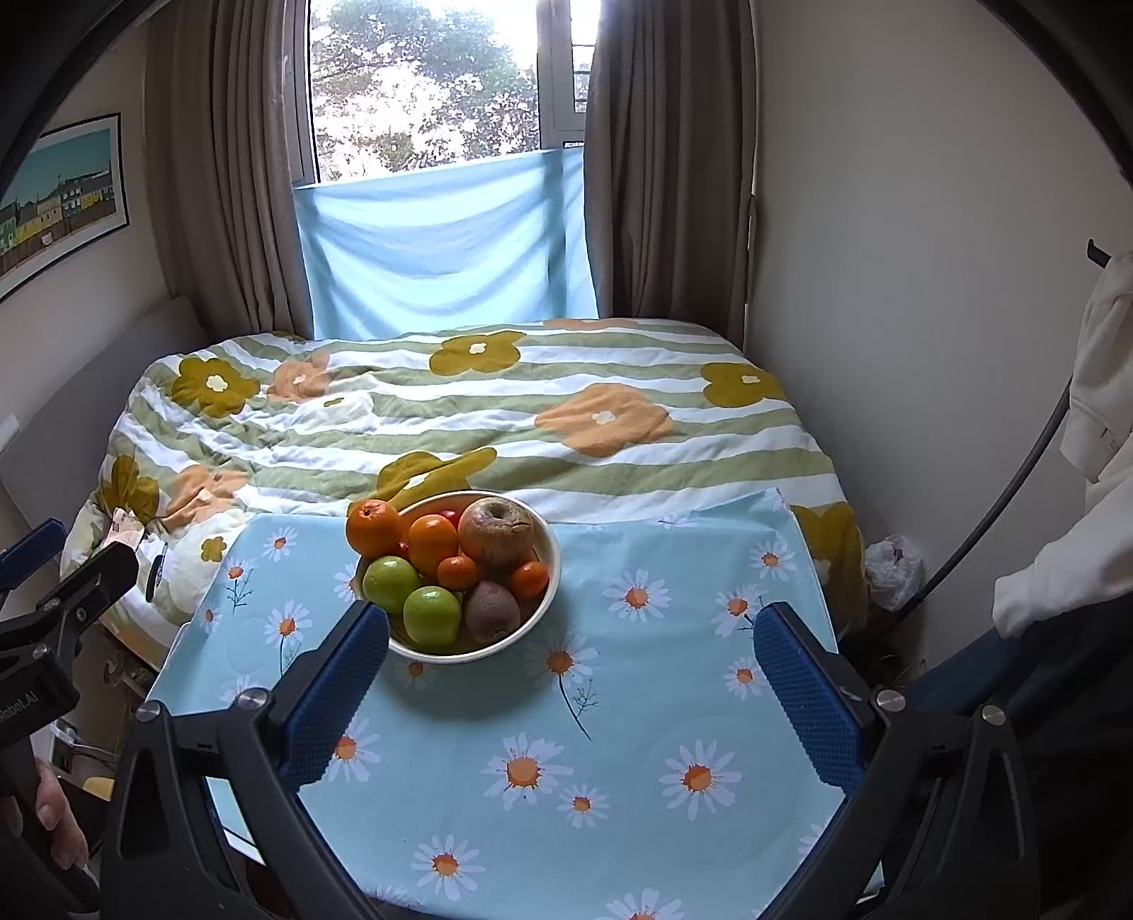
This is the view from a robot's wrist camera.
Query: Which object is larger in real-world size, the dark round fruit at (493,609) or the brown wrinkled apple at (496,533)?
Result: brown wrinkled apple
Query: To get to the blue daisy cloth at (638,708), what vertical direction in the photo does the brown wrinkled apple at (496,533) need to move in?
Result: down
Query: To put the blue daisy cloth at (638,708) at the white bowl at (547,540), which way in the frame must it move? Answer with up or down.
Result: up
